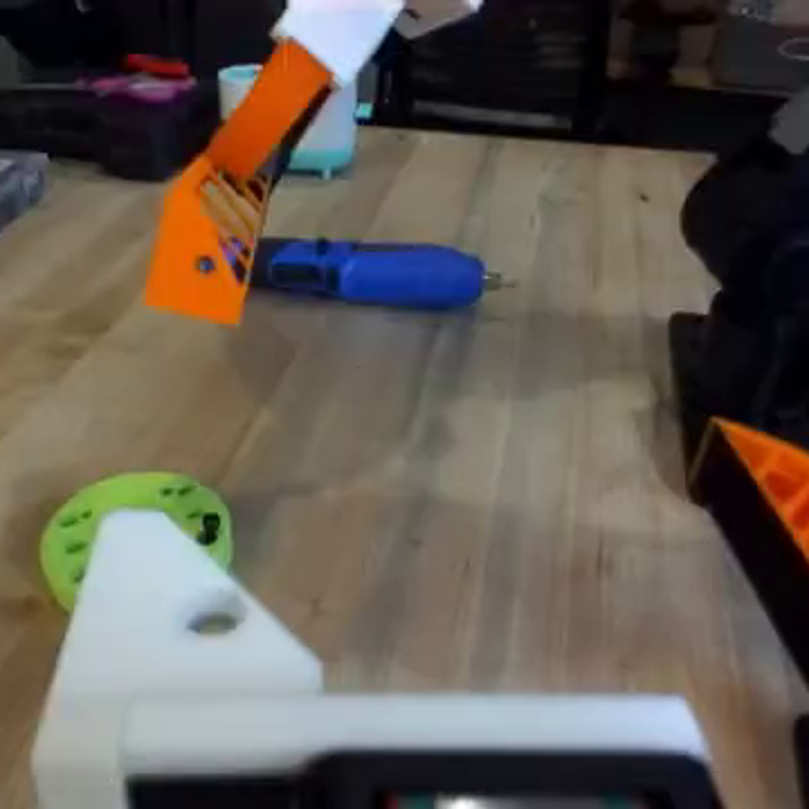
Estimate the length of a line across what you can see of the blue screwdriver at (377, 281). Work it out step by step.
True span ≈ 4.4 cm
Edges: (376, 305), (381, 242)
Span in pixels = √((381 - 376)² + (305 - 242)²) = 63 px
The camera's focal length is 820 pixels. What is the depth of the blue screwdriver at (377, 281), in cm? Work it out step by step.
Depth = focal length × true span / span in pixels = 820 × 4.4 / 63 = 57.3 cm
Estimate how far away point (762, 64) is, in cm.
176.2
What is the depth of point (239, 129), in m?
0.30
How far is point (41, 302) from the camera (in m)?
0.61
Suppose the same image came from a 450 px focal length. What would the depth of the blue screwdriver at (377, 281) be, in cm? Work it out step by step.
Depth = focal length × true span / span in pixels = 450 × 4.4 / 63 = 31.4 cm
